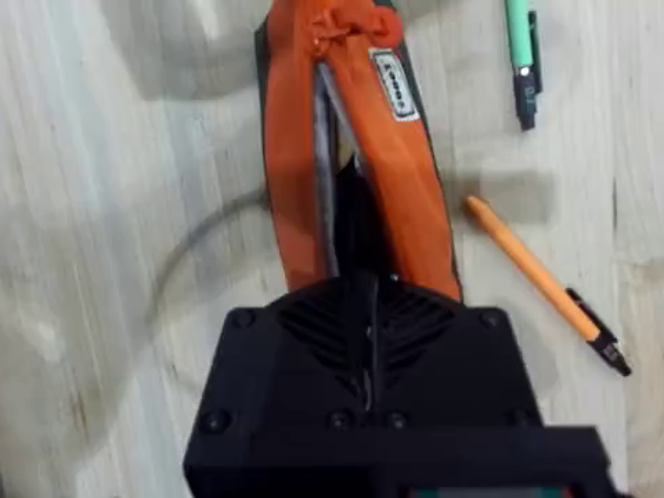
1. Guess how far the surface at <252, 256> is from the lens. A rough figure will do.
12 inches.
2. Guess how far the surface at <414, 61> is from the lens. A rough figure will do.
11 inches.
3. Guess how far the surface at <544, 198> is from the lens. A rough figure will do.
11 inches.
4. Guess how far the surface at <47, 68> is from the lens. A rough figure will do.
11 inches.
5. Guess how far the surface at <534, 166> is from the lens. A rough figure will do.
11 inches.
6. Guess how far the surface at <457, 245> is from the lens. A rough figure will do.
12 inches.
